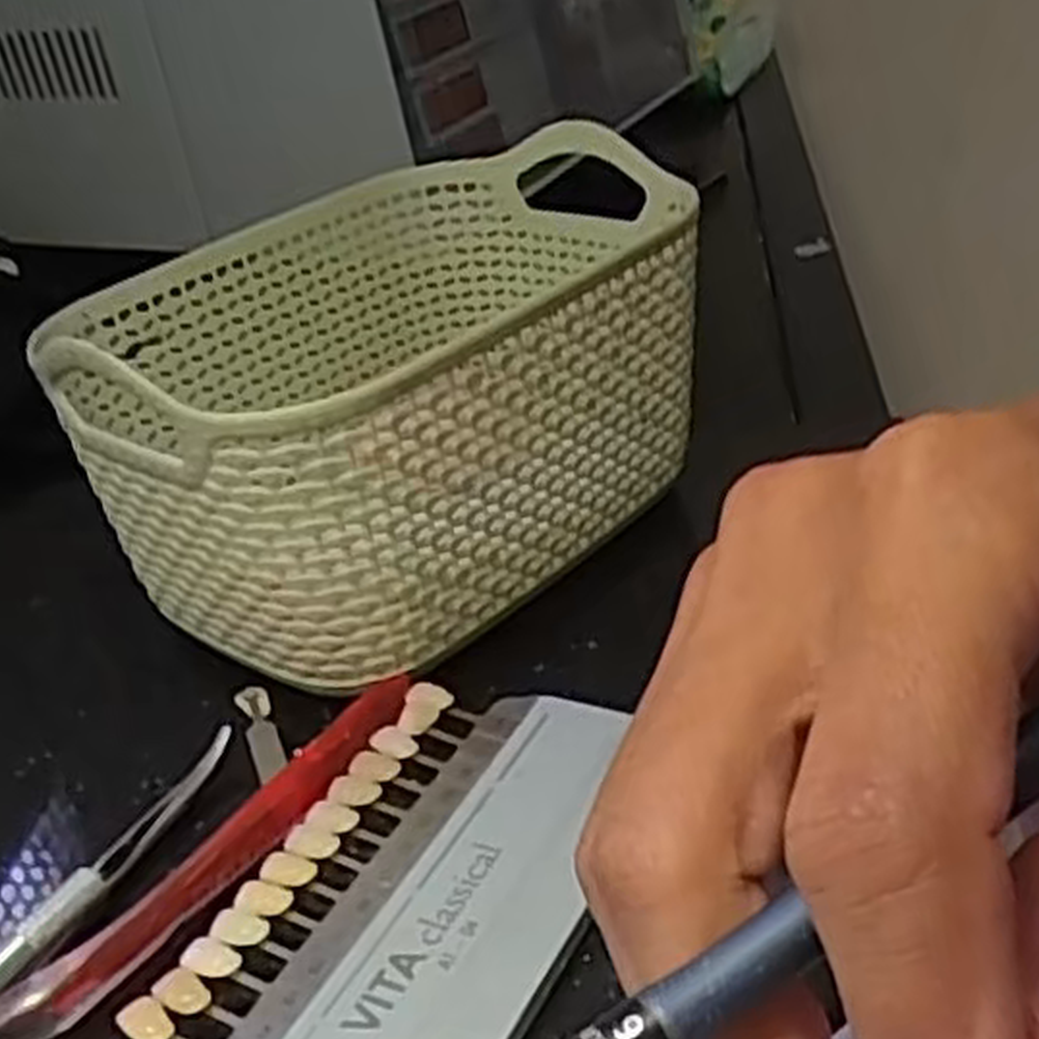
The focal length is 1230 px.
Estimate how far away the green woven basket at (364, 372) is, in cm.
33.8
